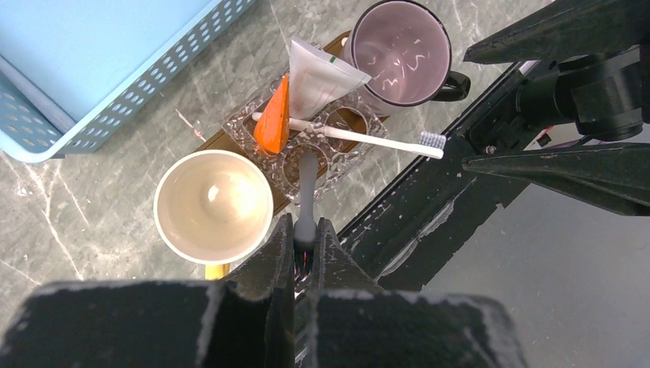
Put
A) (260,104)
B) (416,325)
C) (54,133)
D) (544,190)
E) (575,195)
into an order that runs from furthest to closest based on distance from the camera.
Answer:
(544,190) → (54,133) → (260,104) → (575,195) → (416,325)

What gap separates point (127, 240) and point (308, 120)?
8.85 inches

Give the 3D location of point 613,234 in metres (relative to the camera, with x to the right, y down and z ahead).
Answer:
(0.417, 0.069, 0.471)

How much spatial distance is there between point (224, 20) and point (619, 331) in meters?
0.671

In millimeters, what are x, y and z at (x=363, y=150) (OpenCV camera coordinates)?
(33, -30, 276)

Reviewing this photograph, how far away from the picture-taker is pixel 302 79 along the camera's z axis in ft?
0.696

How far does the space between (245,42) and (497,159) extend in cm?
29.8

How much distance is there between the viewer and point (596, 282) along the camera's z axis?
1.537 ft

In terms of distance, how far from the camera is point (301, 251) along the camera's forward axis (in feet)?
0.343

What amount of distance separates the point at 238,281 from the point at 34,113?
1.153ft

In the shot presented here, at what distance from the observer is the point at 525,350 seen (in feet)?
1.468

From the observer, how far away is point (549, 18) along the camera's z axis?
13.6 cm

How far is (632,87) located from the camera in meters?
0.295

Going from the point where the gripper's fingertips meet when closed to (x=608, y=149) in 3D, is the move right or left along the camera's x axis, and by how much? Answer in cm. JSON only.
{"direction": "right", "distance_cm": 10.9}

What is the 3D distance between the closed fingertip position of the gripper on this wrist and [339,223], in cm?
23.8

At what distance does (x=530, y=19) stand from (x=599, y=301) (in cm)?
50.9

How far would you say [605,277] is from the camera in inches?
18.57

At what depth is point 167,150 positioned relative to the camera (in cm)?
34.2

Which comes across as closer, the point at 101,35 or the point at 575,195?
the point at 575,195

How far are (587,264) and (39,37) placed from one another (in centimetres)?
70.8

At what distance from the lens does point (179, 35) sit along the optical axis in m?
0.264

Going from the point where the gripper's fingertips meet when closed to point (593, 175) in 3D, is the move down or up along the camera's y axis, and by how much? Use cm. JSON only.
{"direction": "up", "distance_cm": 2.2}

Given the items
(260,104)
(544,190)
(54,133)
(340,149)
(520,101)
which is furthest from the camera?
(544,190)

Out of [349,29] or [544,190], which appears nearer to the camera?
[349,29]

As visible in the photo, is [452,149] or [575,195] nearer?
[575,195]

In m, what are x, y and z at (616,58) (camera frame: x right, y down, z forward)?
(0.265, -0.115, 0.297)

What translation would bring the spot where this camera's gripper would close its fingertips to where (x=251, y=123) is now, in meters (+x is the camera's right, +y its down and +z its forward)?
(-0.050, -0.066, 0.105)
